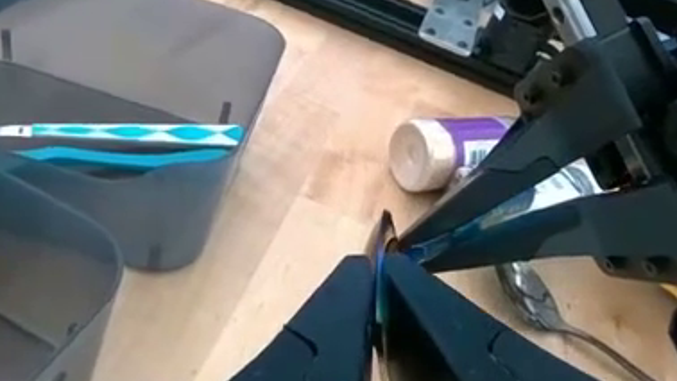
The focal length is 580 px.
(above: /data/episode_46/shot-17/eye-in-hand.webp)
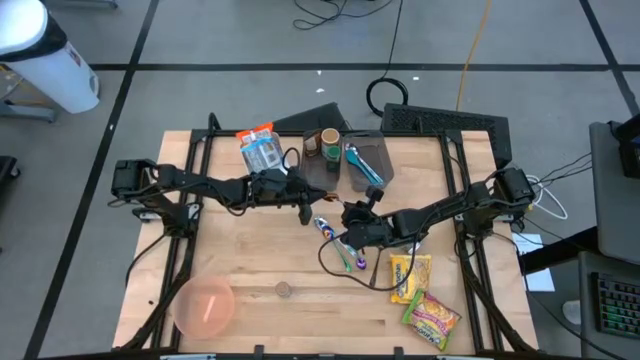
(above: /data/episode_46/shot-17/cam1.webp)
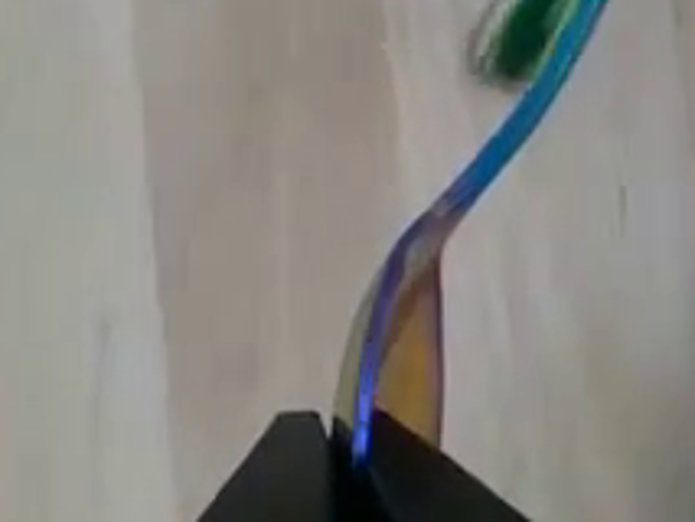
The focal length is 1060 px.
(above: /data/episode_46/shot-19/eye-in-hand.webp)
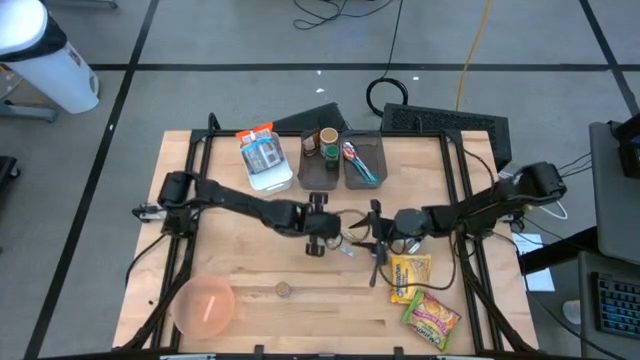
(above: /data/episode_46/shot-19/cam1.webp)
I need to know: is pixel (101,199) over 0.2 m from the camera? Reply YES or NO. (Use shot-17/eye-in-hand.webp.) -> YES.
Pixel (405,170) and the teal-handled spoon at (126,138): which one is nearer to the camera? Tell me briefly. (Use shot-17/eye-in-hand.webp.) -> It looks like the teal-handled spoon at (126,138) is nearer.
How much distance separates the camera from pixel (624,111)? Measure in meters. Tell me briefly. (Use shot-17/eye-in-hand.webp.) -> 0.159 m from the camera.
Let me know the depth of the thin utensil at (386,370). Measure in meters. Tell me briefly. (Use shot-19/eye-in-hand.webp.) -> 0.109 m or so.
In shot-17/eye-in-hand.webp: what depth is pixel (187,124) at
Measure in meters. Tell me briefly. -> 0.337 m, roughly.
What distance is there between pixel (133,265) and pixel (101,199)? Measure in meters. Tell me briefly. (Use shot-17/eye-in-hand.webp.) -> Roughly 0.045 m in a straight line.
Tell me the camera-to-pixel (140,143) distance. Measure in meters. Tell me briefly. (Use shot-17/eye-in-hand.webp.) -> 0.318 m, roughly.
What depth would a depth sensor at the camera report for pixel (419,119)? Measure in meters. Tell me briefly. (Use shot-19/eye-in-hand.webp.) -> Roughly 0.181 m from the viewpoint.
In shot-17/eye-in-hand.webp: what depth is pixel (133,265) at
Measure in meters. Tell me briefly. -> It's roughly 0.281 m from the lens.
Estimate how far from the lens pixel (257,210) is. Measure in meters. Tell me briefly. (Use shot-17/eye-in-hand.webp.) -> Close to 0.334 m.
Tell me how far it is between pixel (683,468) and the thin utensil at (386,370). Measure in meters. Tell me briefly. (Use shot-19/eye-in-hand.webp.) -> roughly 0.074 m
